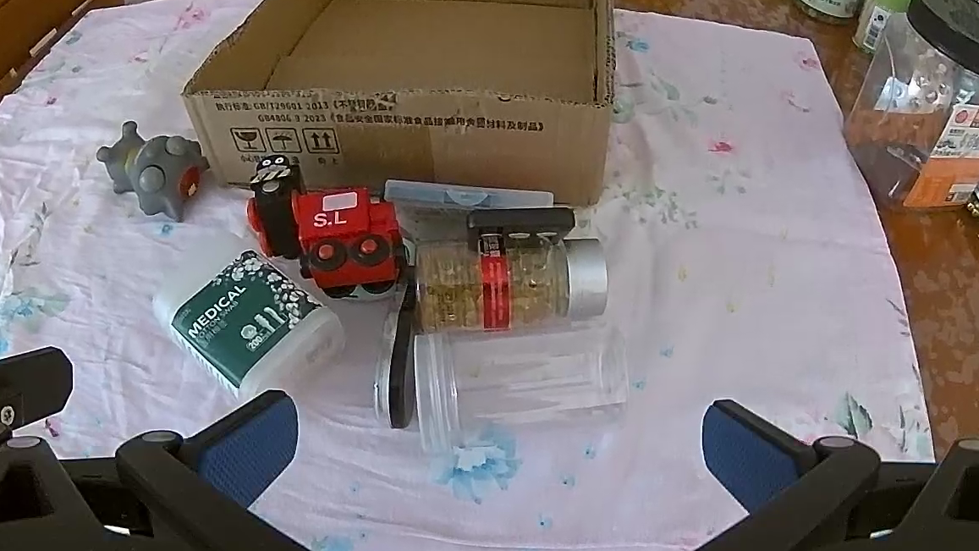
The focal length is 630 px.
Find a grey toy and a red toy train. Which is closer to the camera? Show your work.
Grey toy: at (163, 168), depth ≈ 35.3 cm
Red toy train: at (342, 234), depth ≈ 29.8 cm
Comparison: 29.8 < 35.3
Closer to the camera: red toy train
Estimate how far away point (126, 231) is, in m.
0.36
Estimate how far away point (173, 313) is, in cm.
27.3
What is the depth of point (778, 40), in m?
0.52
